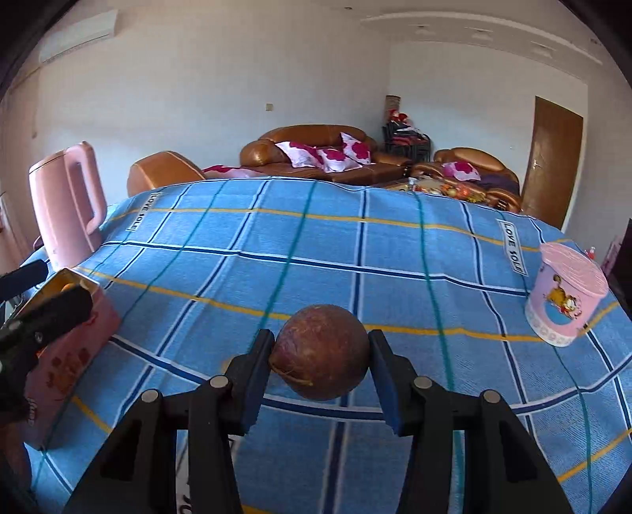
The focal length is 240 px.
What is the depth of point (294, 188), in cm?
34.4
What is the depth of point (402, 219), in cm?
30.1
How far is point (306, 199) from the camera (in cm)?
33.1
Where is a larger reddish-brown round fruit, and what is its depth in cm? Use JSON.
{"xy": [321, 352], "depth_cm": 9.3}
